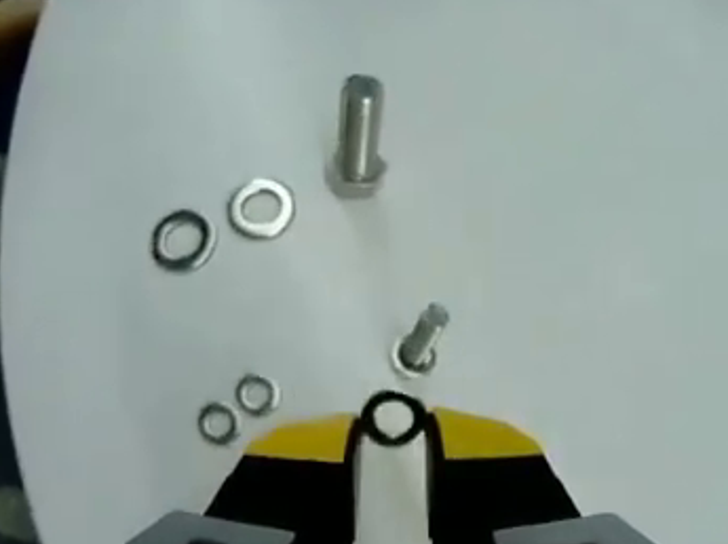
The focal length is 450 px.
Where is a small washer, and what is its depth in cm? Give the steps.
Position in the image: (260, 186)
Endpoints: (228, 209), (294, 209)
Size in the image = 294 - 228 = 66 px
Real size ~ 3.6 cm
Depth = focal length * real size / size in the image = 450 * 3.6 / 66 = 24.5 cm
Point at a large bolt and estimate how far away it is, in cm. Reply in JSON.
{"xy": [353, 167], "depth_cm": 22.7}
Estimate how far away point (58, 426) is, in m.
0.158
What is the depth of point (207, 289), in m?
0.206
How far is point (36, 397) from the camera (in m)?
0.163
